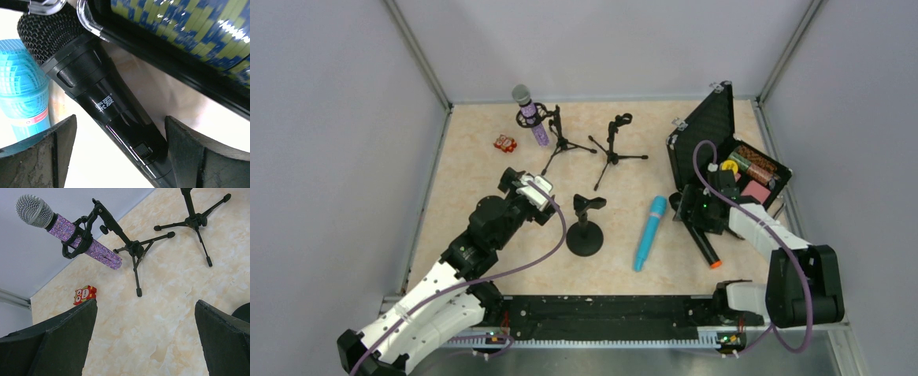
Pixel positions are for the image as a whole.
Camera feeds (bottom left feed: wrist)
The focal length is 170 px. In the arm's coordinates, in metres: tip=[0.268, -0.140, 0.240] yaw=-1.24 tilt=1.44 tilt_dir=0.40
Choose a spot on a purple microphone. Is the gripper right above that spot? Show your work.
Purple microphone: at (78, 238)
Going straight down, the gripper lands at: (196, 348)
Gap right in the image ≈ -0.166 m
Gap up in the image ≈ 0.191 m
Image right, in the arm's axes = (cos(yaw), sin(yaw)) = (cos(-1.24), sin(-1.24)) = (0.325, -0.946)
Image up, in the arm's axes = (-sin(yaw), cos(yaw)) = (0.946, 0.325)
Move = gap right · image right + gap up · image up = -0.166 · (0.325, -0.946) + 0.191 · (0.946, 0.325) = (0.127, 0.219) m
New position = tip + move = (0.268, -0.140) + (0.127, 0.219) = (0.395, 0.079) m
Length of the move = √(0.127² + 0.219²) = 0.253 m
Lined up (within 0.02 m)? 0.253 ≥ 0.02, so no
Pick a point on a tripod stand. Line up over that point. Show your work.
Tripod stand: at (134, 250)
Going straight down, the gripper lands at: (196, 348)
Gap right in the image ≈ -0.101 m
Gap up in the image ≈ 0.228 m
Image right, in the arm's axes = (cos(yaw), sin(yaw)) = (cos(-1.24), sin(-1.24)) = (0.325, -0.946)
Image up, in the arm's axes = (-sin(yaw), cos(yaw)) = (0.946, 0.325)
Move = gap right · image right + gap up · image up = -0.101 · (0.325, -0.946) + 0.228 · (0.946, 0.325) = (0.183, 0.170) m
New position = tip + move = (0.268, -0.140) + (0.183, 0.170) = (0.451, 0.030) m
Length of the move = √(0.183² + 0.170²) = 0.250 m
Lined up before moving (within 0.02 m)? 0.250 ≥ 0.02, so no
